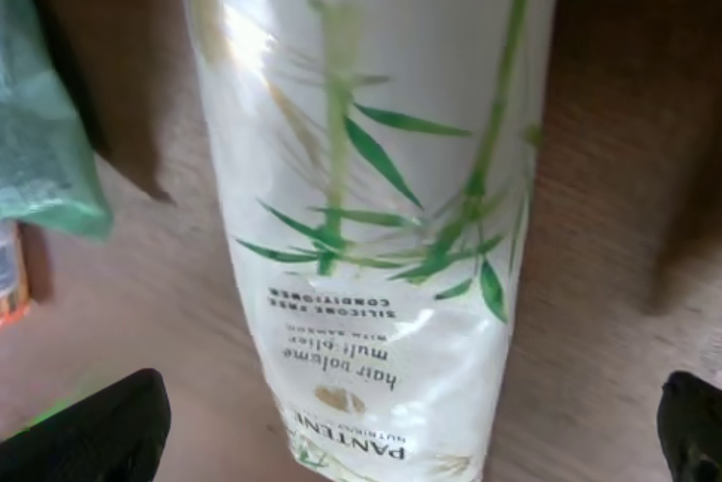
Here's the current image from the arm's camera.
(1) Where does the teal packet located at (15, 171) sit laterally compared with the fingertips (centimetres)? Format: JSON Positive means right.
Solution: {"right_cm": -10.8}
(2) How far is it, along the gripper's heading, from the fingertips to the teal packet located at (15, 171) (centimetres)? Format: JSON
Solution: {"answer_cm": 5.3}
